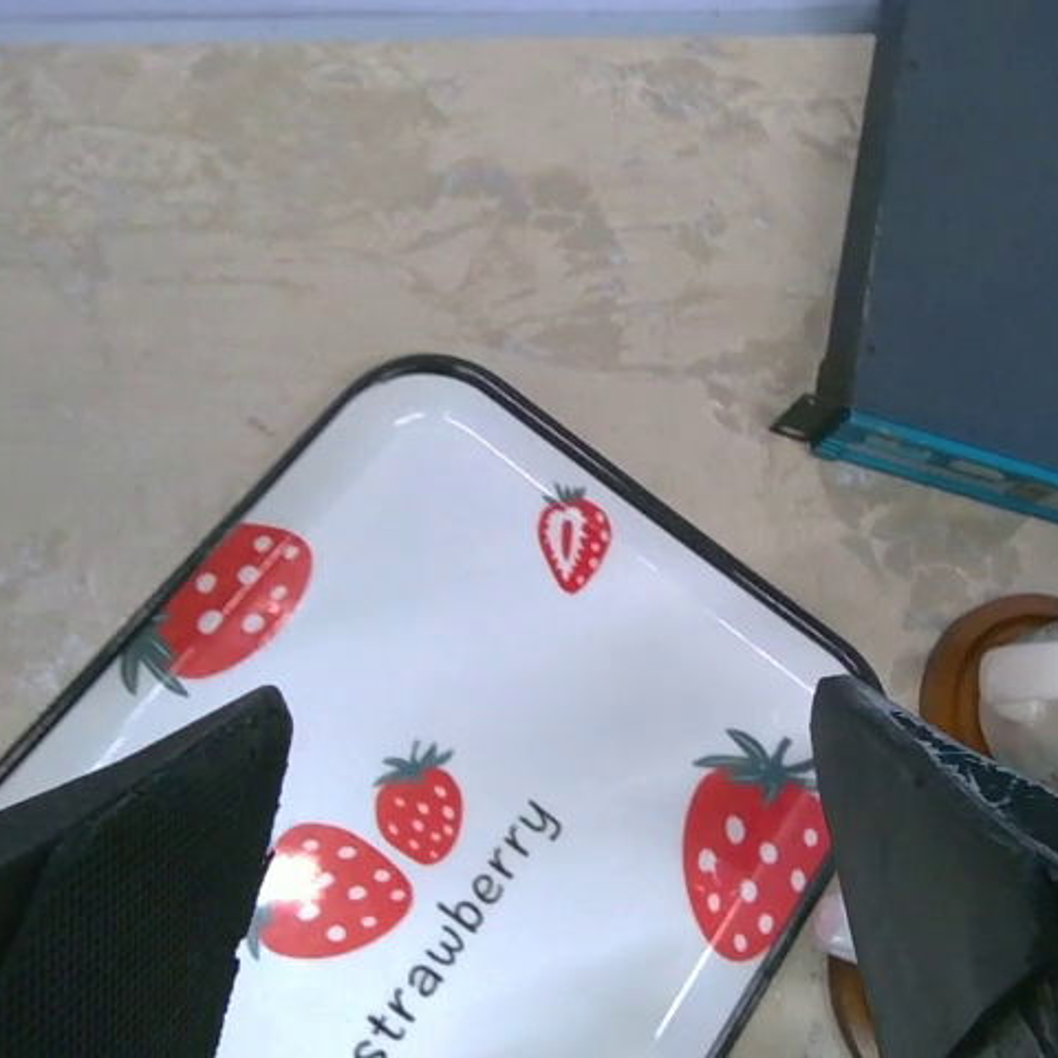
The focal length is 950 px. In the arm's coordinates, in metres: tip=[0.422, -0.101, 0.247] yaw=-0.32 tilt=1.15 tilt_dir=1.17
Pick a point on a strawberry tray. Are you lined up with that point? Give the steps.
Strawberry tray: pixel (543, 882)
Where the gripper would land if it went straight down: (471, 784)
Gap right in the image ≈ 0.029 m
Gap up in the image ≈ -0.036 m
Image right, in the arm's axes = (cos(yaw), sin(yaw)) = (cos(-0.32), sin(-0.32)) = (0.949, -0.315)
Image up, in the arm's axes = (-sin(yaw), cos(yaw)) = (0.315, 0.949)
Move = gap right × image right + gap up × image up = 0.029 × (0.949, -0.315) + (-0.036) × (0.315, 0.949) = (0.016, -0.043) m
New position = tip + move = (0.422, -0.101) + (0.016, -0.043) = (0.438, -0.144) m
Distance to move = √(0.016² + (-0.043)²) = 0.046 m
Lined up (within 0.02 m)? 0.046 ≥ 0.02, so no
